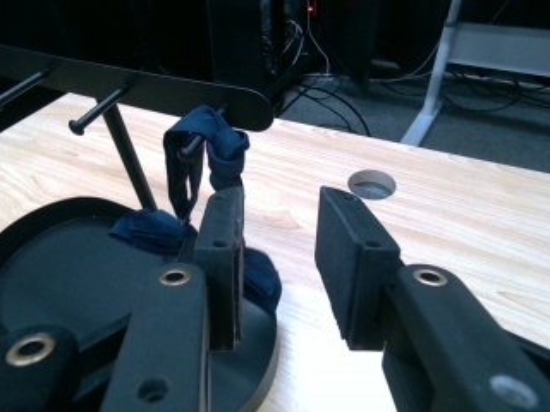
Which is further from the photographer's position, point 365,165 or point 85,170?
point 85,170

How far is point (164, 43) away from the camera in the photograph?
143.4cm

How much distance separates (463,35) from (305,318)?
54.99 inches

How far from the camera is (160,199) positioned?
41.2 cm

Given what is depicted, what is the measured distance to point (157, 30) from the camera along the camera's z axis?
1.380 metres

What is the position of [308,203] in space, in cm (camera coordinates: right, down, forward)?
(3.4, -0.3, 39.0)

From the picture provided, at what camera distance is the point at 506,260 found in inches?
12.80

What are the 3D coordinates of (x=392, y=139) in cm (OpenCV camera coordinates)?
(45.9, -26.0, 150.0)

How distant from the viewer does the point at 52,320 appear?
30.6 cm

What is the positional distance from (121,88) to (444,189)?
32.3cm

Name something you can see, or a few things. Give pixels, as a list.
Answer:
- band [200, 145]

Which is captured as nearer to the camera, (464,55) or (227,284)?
(227,284)

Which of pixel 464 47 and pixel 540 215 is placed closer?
pixel 540 215

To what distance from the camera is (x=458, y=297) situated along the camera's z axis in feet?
0.216

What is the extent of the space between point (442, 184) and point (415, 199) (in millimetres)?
39

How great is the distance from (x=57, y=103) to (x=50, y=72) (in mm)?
446

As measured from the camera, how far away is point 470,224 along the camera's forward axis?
356 millimetres

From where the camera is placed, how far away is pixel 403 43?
70.06 inches
